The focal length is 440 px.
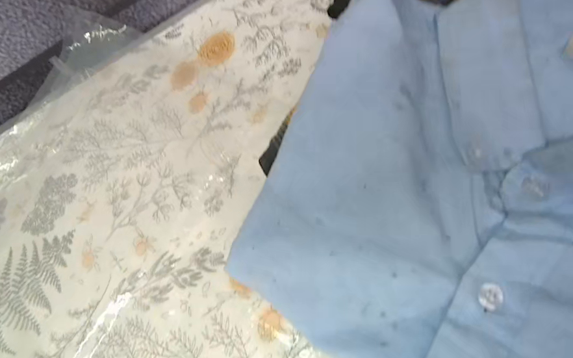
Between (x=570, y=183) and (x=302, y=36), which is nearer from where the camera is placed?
(x=570, y=183)

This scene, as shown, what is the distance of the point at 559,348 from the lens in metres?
0.205

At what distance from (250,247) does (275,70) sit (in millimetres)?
174

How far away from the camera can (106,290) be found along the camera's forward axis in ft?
1.208

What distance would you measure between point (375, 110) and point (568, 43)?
0.367 ft

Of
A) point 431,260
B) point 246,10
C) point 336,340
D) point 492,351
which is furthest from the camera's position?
point 246,10

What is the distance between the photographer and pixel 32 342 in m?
0.376

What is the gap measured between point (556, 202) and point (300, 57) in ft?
0.740

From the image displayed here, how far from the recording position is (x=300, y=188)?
0.265 m

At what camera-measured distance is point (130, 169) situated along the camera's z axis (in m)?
0.407

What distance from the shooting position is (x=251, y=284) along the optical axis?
0.282 m

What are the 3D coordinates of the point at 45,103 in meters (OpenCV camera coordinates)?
(-0.276, -0.081, 0.480)

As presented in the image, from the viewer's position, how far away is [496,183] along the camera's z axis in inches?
9.64

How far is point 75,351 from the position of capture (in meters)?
0.358

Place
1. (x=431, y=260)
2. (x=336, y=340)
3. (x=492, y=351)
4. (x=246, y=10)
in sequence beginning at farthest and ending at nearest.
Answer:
(x=246, y=10)
(x=336, y=340)
(x=431, y=260)
(x=492, y=351)

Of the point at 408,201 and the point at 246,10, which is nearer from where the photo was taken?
the point at 408,201

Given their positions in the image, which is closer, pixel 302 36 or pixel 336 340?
pixel 336 340

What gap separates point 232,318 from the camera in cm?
32.4

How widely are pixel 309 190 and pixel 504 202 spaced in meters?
0.103

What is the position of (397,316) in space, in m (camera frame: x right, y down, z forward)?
(0.058, 0.068, 0.239)

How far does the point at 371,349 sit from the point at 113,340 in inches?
8.60

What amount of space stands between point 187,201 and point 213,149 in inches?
1.90

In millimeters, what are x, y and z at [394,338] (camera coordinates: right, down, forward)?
(56, 79, 238)
